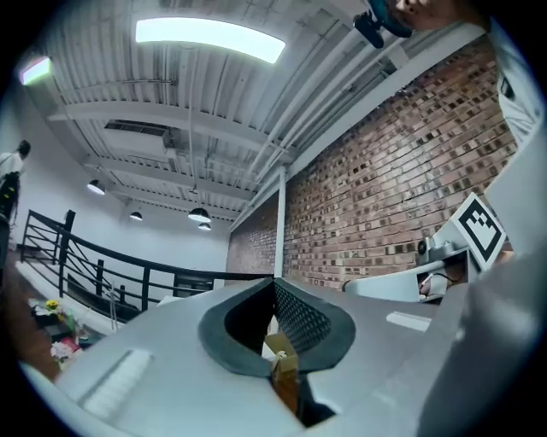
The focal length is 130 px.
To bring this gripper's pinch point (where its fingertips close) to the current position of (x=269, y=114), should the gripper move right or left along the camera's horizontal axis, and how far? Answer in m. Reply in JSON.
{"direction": "left", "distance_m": 0.067}

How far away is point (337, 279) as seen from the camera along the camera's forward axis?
0.898m

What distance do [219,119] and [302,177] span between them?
4.717 ft

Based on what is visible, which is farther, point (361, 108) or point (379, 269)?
point (361, 108)

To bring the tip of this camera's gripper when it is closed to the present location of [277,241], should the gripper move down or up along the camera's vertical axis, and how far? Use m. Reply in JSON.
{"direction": "down", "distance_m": 0.241}

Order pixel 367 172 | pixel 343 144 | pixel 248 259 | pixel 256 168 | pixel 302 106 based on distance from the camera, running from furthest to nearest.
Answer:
pixel 248 259 → pixel 256 168 → pixel 302 106 → pixel 343 144 → pixel 367 172

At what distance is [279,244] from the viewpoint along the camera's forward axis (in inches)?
59.51

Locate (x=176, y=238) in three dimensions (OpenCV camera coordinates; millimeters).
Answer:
(-4412, 990, 5019)

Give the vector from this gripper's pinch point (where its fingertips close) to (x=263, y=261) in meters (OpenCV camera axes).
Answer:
(-0.189, 0.744, 2.106)

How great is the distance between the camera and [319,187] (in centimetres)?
132.0

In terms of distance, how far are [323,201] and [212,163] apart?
2.423 meters

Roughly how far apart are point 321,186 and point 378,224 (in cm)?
70.5

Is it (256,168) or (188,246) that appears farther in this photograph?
(188,246)

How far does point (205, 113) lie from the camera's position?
1405mm

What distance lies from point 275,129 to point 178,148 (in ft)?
6.396

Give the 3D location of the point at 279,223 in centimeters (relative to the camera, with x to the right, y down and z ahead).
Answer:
(6.5, 8.0, 161.1)

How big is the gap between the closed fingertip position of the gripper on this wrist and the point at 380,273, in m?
0.880

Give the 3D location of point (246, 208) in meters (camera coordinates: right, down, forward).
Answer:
(-0.767, -0.229, 3.576)

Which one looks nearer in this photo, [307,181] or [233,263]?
[307,181]

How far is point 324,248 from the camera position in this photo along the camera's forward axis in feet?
3.599

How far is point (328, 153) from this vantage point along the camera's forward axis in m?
1.268

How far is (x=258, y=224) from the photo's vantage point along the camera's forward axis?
9.413 ft

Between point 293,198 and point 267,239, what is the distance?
0.894m

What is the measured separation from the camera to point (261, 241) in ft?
8.135

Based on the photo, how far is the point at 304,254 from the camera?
51.46 inches

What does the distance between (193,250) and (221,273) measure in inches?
201.19

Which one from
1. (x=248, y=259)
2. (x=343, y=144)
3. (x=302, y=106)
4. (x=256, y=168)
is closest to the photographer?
(x=343, y=144)
